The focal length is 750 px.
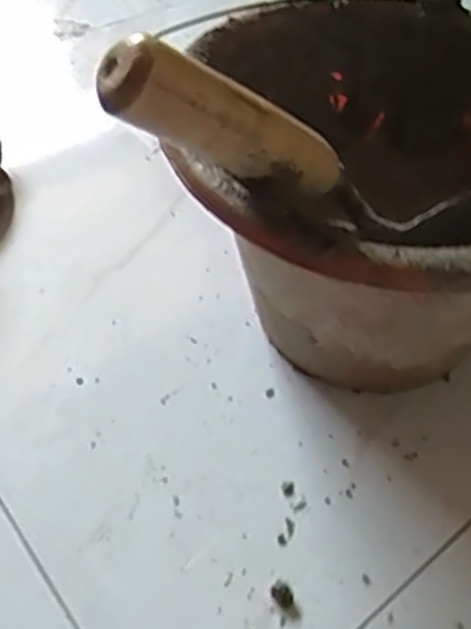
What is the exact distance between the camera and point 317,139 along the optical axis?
338 mm

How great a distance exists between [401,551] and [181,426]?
14.1 centimetres

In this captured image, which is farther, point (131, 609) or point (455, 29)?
point (455, 29)

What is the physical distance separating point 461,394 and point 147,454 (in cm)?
19.0

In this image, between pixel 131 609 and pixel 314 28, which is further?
pixel 314 28

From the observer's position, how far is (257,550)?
0.40 meters

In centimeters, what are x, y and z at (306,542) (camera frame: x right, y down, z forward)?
(3.8, 11.6, 40.5)

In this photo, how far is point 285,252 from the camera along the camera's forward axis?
1.056 feet

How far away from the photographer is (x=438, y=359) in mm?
423

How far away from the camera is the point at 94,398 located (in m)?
0.47

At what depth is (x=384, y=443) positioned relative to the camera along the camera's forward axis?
0.44 metres

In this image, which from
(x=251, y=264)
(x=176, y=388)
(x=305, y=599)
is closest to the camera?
(x=305, y=599)

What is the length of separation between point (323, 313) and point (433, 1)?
0.23 meters

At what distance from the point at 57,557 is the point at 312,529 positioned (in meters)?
0.13

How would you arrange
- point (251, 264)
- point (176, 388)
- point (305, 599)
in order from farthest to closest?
point (176, 388) → point (251, 264) → point (305, 599)

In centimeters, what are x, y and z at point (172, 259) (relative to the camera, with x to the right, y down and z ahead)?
(-4.5, -4.0, 54.5)

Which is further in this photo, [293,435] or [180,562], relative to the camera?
[293,435]

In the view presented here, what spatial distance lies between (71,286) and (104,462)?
0.14 metres

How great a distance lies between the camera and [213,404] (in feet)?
1.52

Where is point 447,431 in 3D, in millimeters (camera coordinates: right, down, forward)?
(125, 68, 445)

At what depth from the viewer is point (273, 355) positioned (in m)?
0.49

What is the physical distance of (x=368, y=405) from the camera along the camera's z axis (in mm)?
459

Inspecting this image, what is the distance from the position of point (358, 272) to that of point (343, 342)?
102 millimetres
